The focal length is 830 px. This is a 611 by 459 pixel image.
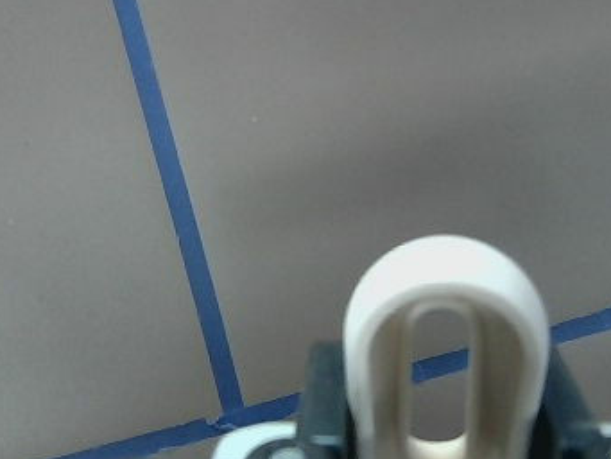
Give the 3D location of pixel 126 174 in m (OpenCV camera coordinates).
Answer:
(-0.074, -0.023, 0.350)

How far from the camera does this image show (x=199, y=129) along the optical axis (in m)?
0.352

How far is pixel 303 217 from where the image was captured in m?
0.356

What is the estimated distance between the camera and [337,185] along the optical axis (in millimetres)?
357

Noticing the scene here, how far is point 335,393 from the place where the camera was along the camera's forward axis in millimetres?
132

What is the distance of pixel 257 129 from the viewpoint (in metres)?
0.354

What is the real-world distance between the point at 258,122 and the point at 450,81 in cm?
8.6

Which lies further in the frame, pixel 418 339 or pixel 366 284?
pixel 418 339

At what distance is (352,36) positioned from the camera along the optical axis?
355 mm

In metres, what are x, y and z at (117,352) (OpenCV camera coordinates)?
(-0.077, 0.051, 0.352)

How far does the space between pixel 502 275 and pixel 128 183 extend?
248 mm

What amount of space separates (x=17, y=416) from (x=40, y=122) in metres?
0.120

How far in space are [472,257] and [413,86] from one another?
241mm

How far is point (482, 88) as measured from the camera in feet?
1.182

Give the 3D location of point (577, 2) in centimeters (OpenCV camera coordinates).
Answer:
(12.2, -10.2, 36.2)

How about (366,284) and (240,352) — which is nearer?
(366,284)

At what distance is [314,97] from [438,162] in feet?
0.199

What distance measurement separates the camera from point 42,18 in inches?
13.62

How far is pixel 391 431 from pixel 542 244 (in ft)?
0.783

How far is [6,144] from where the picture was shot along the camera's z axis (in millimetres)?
346
